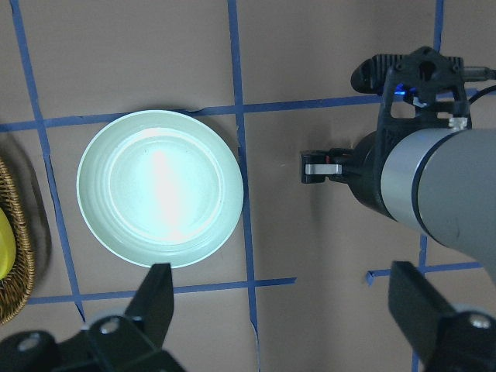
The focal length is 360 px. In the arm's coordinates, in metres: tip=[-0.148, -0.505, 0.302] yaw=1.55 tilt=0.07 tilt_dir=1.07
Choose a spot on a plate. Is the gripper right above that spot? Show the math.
Plate: pixel (159, 182)
Going straight down, the gripper lands at: (254, 159)
Gap right in the image ≈ -0.118 m
Gap up in the image ≈ -0.025 m
Image right, in the arm's axes = (cos(yaw), sin(yaw)) = (cos(1.55), sin(1.55)) = (0.021, 1.000)
Image up, in the arm's axes = (-sin(yaw), cos(yaw)) = (-1.000, 0.021)
Move = gap right * image right + gap up * image up = -0.118 * (0.021, 1.000) + (-0.025) * (-1.000, 0.021) = (0.023, -0.119) m
New position = tip + move = (-0.148, -0.505) + (0.023, -0.119) = (-0.125, -0.624) m
Distance to move = sqrt(0.023^2 + (-0.119)^2) = 0.121 m
Lined up (within 0.02 m)? 0.121 >= 0.02, so no
